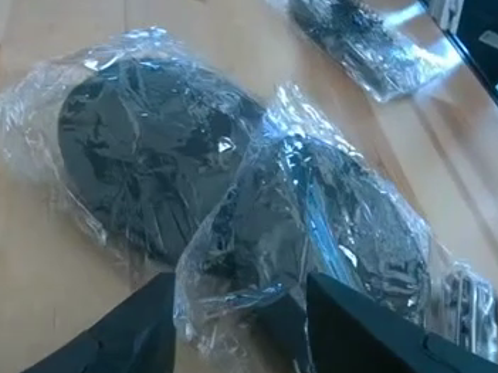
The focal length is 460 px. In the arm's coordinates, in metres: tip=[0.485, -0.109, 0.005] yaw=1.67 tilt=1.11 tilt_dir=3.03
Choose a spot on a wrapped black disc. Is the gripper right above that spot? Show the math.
Wrapped black disc: at (325, 238)
Spot straight below the gripper: (238, 306)
Error right in the image ~ 0.021 m
Error up in the image ~ 0.018 m
Image right, in the arm's axes = (cos(yaw), sin(yaw)) = (cos(1.67), sin(1.67)) = (-0.099, 0.995)
Image up, in the arm's axes = (-sin(yaw), cos(yaw)) = (-0.995, -0.099)
Move = error right * image right + error up * image up = 0.021 * (-0.099, 0.995) + 0.018 * (-0.995, -0.099) = (-0.020, 0.019) m
New position = tip + move = (0.485, -0.109) + (-0.020, 0.019) = (0.465, -0.090) m
Length of the move = sqrt((-0.020)**2 + 0.019**2) = 0.028 m
Lined up (within 0.02 m)? 0.028 >= 0.02, so no
